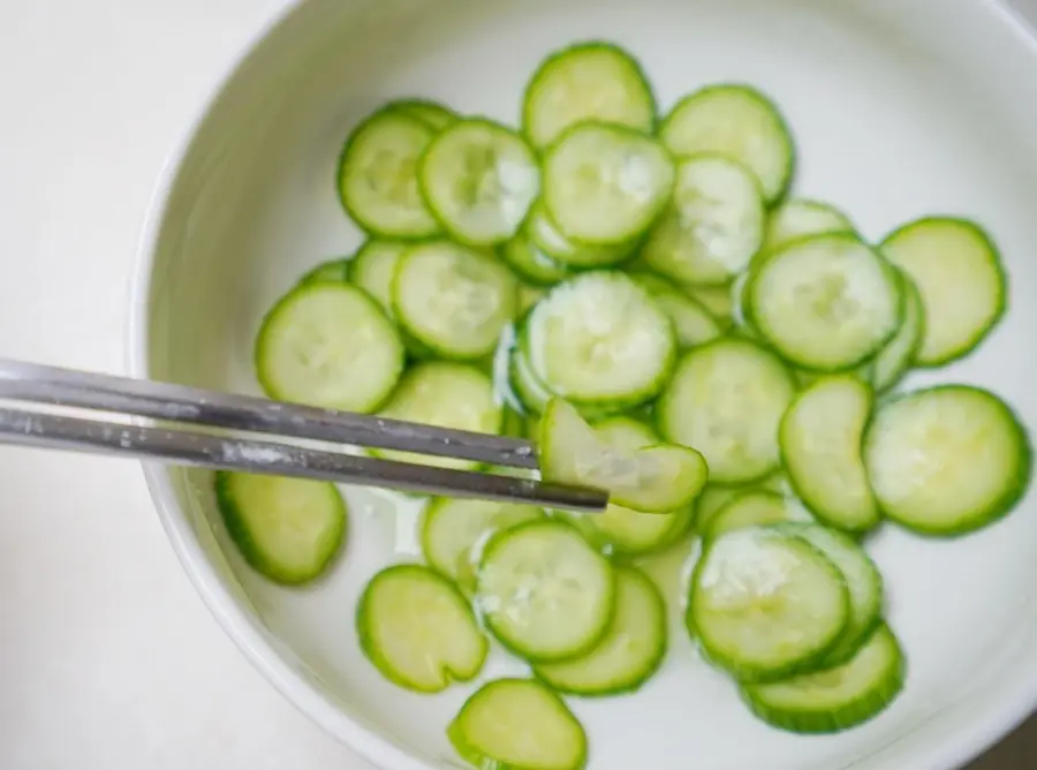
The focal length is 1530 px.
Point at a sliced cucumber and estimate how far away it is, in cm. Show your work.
Location: (618, 463)
Endpoints: (539, 437), (699, 491)
Size in the image = sqrt((699 - 539)**2 + (491 - 437)**2) = 169 px
True size ~ 3.5 cm
Depth = focal length * true size / size in the image = 1530 * 3.5 / 169 = 31.7 cm
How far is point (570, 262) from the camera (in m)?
0.371
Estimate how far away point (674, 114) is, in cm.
38.7
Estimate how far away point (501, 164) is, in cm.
38.2
